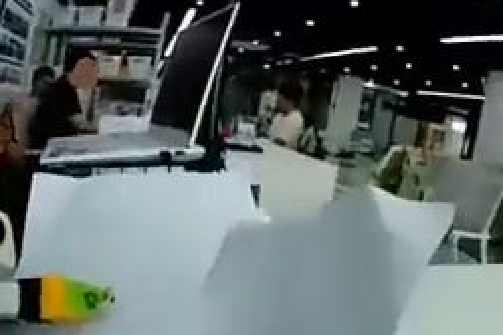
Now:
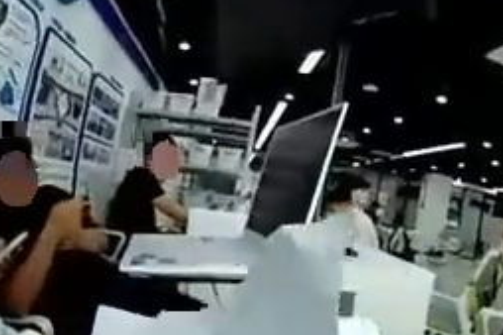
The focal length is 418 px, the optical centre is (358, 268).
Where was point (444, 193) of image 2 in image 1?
[356, 94]
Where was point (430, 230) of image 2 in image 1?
[342, 131]
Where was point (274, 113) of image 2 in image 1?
[184, 20]
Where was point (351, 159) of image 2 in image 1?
[262, 61]
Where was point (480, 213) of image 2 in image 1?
[393, 115]
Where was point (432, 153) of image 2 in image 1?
[344, 55]
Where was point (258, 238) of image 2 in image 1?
[162, 130]
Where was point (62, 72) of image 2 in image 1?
out of view
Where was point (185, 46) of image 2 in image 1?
out of view
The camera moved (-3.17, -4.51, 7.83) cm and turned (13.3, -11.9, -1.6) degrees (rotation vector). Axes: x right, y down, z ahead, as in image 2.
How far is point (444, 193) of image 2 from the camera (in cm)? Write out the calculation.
Match in image 1: (356, 94)
Lens distortion: too large to triangulate
Depth ~ 482.3 cm
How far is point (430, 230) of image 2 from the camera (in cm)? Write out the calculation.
Match in image 1: (342, 131)
Lens distortion: too large to triangulate
Depth ~ 485.8 cm
